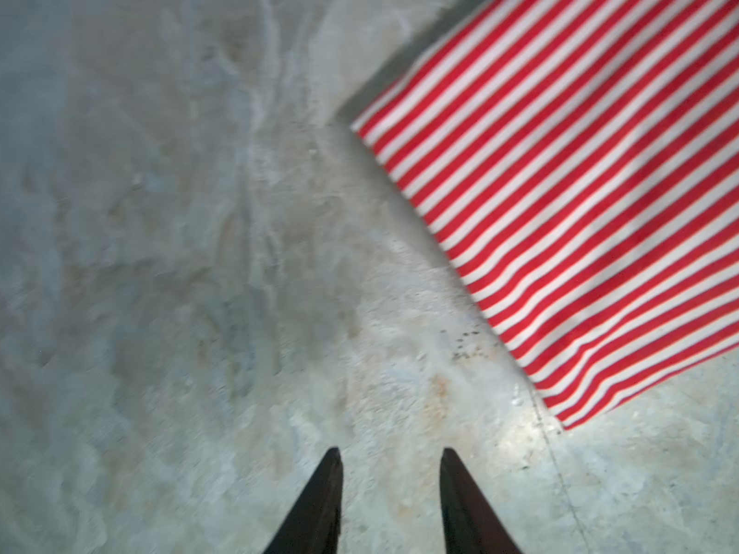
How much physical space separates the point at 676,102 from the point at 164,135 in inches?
10.35

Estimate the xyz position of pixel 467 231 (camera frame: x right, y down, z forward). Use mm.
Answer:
(47, -20, 145)

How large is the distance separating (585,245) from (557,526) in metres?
0.150

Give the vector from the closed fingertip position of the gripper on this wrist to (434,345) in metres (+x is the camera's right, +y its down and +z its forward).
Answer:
(0.031, -0.016, 0.081)

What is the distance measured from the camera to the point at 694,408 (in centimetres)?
14.8

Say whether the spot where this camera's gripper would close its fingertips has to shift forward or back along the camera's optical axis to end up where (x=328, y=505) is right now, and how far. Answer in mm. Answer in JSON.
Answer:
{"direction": "back", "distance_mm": 22}

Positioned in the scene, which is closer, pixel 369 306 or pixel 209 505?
pixel 369 306

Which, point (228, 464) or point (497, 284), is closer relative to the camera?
point (497, 284)

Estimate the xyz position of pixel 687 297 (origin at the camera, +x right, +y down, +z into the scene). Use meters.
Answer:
(0.148, 0.009, 0.134)

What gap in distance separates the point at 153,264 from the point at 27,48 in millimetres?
145

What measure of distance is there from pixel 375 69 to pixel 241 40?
7.8cm

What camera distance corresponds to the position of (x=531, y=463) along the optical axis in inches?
6.60

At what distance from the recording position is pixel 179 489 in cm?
21.7

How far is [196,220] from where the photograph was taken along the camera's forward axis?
0.648 ft

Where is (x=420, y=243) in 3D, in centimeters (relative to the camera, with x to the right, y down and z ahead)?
(2.8, -1.7, 17.1)

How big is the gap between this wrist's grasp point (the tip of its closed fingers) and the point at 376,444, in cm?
10.2

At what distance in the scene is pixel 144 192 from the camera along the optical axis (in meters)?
0.203

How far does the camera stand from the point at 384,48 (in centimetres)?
16.6

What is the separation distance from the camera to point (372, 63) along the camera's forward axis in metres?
0.168

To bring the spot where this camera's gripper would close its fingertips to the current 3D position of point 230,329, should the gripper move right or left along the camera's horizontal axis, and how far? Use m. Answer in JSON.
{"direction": "left", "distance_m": 0.091}

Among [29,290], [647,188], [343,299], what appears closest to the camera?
[647,188]

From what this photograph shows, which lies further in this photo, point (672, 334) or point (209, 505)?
point (209, 505)

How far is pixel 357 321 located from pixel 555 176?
12.2 centimetres

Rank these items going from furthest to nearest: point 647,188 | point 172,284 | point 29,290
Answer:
point 29,290 → point 172,284 → point 647,188

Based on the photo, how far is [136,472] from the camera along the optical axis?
0.731 ft

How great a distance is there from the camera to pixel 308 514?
0.067 meters

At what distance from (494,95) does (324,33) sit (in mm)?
99
